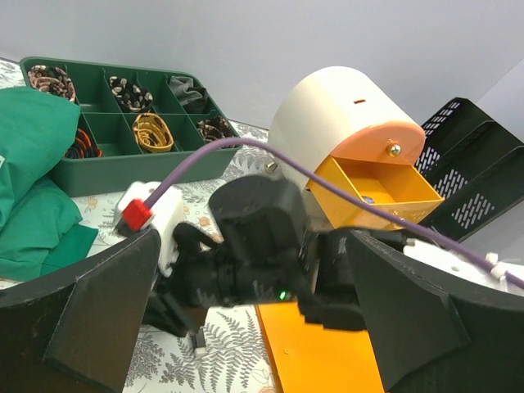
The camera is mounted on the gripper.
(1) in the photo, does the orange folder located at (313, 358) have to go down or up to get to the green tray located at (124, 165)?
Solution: Up
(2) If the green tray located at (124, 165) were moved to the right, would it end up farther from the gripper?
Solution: No
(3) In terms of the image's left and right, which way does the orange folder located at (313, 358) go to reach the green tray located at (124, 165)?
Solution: Left
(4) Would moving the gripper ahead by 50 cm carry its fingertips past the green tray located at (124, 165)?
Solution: Yes
